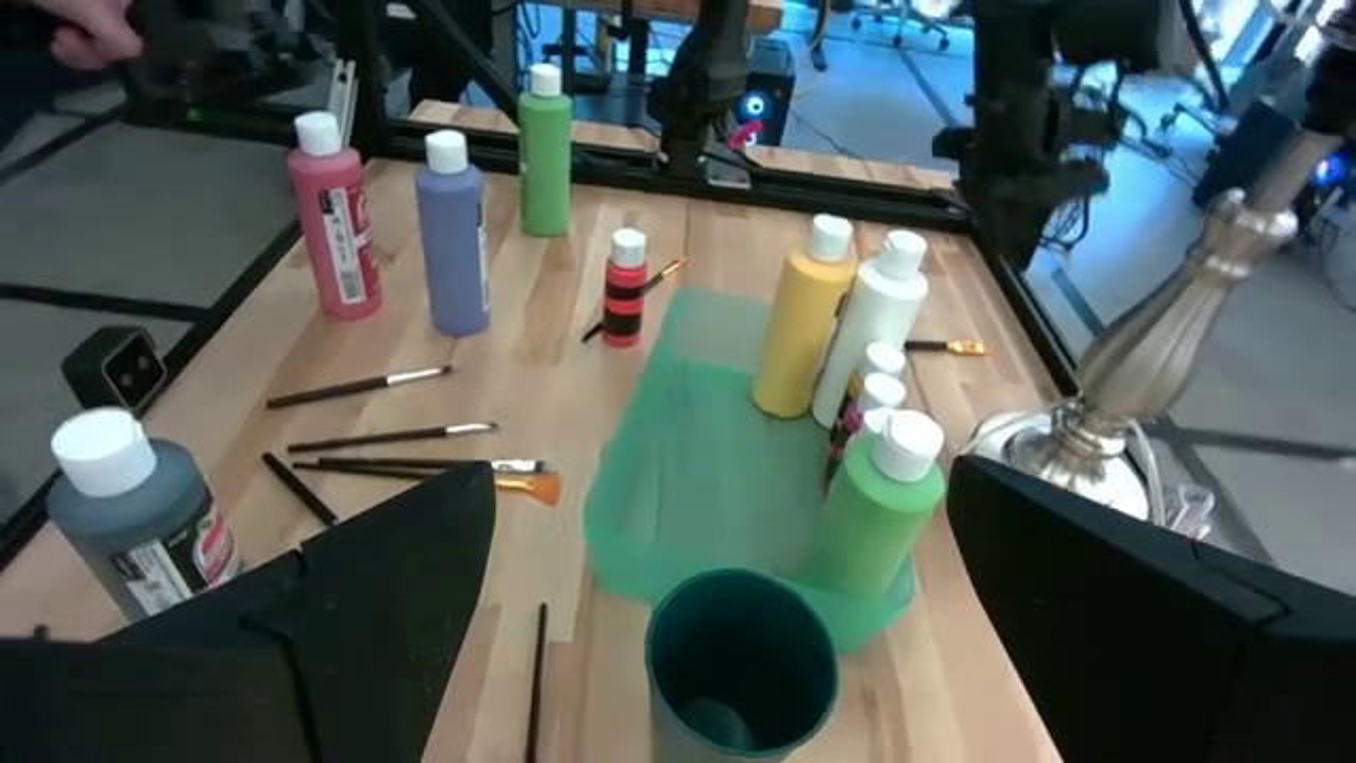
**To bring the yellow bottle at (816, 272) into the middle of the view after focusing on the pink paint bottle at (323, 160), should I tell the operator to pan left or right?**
right

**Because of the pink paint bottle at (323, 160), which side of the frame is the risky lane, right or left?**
left

